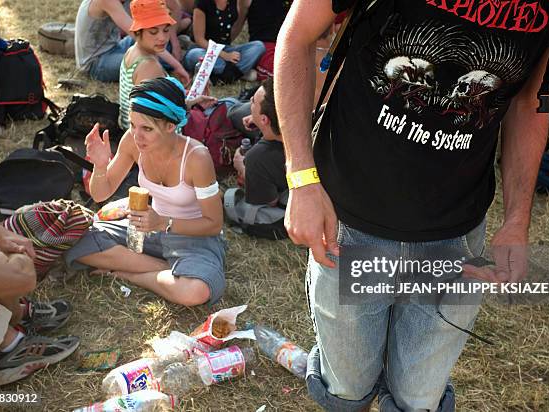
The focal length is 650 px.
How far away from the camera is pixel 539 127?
1905 mm

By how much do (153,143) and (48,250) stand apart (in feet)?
2.63

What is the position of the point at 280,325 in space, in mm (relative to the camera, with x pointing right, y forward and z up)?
(31, 3342, -613)

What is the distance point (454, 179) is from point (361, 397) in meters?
0.74

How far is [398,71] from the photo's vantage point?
1649 millimetres

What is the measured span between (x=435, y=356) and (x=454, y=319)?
0.13 metres

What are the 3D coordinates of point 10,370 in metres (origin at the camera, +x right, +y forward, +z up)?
(-1.16, 2.88, -0.72)

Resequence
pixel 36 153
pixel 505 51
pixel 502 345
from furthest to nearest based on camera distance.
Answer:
pixel 36 153
pixel 502 345
pixel 505 51

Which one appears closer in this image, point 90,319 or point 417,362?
point 417,362

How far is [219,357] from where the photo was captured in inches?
115

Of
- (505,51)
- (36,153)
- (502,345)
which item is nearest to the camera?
(505,51)

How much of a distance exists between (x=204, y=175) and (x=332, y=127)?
162 centimetres

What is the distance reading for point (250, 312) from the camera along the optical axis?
3451mm

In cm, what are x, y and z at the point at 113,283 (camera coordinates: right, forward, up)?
(-89, 360, -43)

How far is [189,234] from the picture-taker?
11.5ft

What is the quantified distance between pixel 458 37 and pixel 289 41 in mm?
422

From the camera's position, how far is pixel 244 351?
3.07 m

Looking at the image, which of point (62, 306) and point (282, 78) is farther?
point (62, 306)

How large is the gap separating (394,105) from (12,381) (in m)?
2.15

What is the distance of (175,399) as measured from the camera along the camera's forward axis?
2780 mm

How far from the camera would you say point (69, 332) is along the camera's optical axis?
3.26m

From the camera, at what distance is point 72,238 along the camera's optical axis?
137 inches
